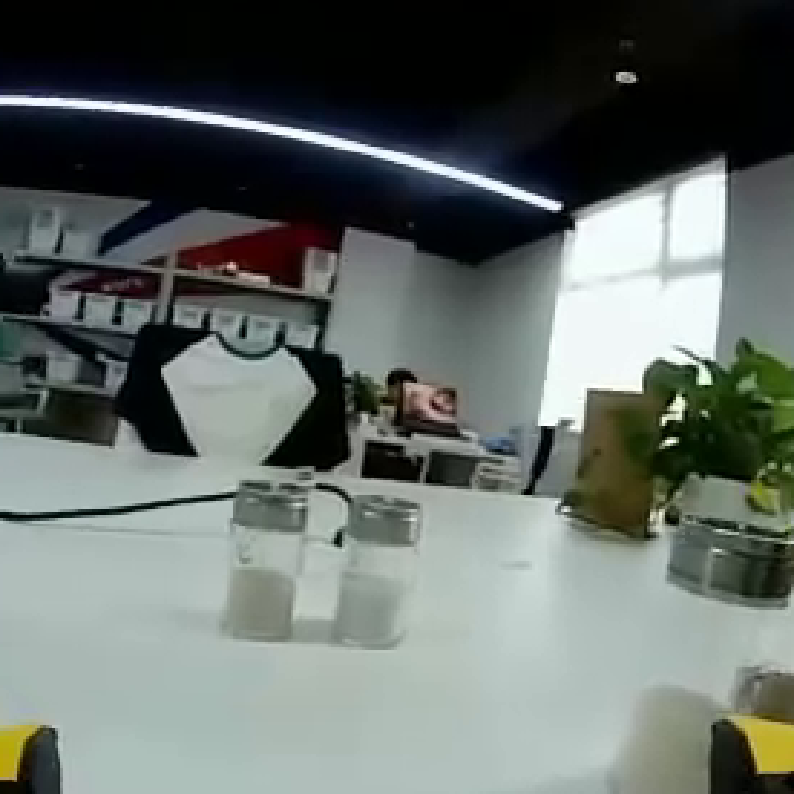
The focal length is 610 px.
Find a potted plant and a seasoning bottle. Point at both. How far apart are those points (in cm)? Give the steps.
Potted plant: pixel (746, 430), depth ≈ 83.6 cm
Seasoning bottle: pixel (386, 522), depth ≈ 35.6 cm
Offset across the image ≈ 56.8 cm
Depth offset = 83.6 − 35.6 = 48.0 cm
Distance = √(offset across the image² + depth offset²) = √(56.8² + 48.0²) = 74.4 cm
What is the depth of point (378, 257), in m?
5.162
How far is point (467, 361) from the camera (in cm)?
544.7
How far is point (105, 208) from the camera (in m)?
4.498
